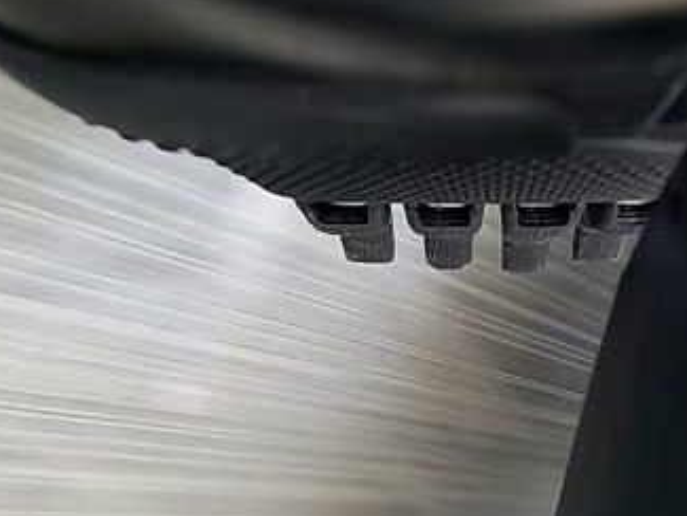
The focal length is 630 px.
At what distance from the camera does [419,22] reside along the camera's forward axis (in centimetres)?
4.4

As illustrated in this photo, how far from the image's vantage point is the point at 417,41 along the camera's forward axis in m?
0.04

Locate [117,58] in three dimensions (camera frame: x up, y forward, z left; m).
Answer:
(0.014, 0.054, 0.016)

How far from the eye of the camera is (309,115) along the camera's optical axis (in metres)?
0.05

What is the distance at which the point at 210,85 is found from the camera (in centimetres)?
5.3

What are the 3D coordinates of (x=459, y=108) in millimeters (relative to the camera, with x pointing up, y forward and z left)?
(11, 48, -9)

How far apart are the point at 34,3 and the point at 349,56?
0.02 m

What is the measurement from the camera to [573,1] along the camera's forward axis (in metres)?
0.04

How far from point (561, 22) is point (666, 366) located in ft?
0.08

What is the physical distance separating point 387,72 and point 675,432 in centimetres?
3.3

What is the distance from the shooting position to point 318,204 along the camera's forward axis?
4.08 inches

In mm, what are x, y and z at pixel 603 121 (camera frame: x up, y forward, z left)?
(10, 45, -19)

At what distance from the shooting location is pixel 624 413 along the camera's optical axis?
4.5 centimetres

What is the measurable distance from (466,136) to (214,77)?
1.9 centimetres

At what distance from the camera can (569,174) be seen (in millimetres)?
55

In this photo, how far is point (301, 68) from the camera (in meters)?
0.05
